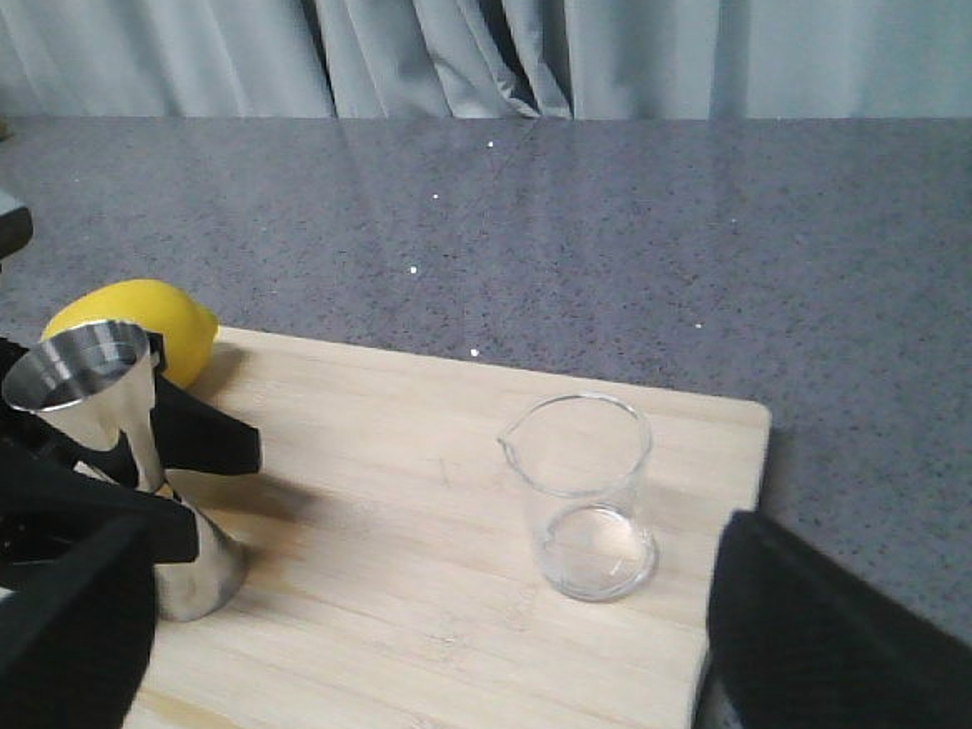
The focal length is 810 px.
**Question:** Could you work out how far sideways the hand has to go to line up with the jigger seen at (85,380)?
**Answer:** Left 12.1 cm

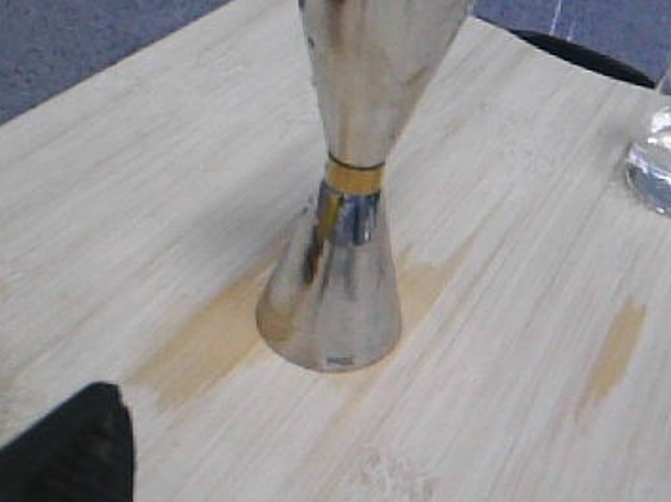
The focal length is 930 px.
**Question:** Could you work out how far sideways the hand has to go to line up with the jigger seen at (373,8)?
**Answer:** Left 1.2 cm

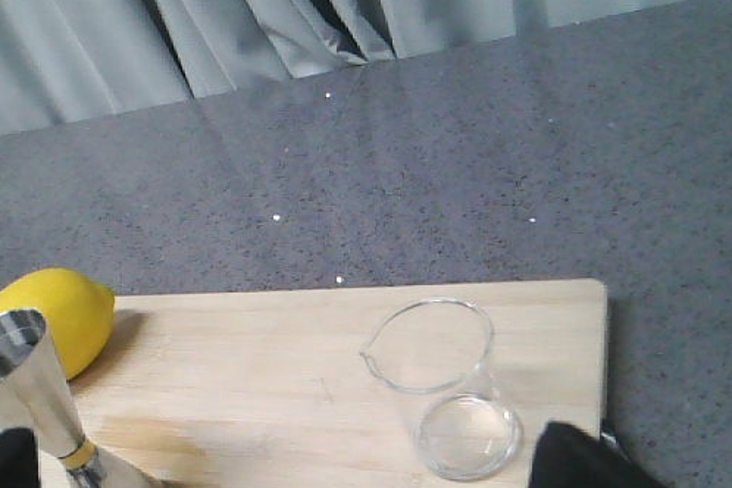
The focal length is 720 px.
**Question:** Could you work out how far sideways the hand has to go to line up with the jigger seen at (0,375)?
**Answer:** Left 11.6 cm

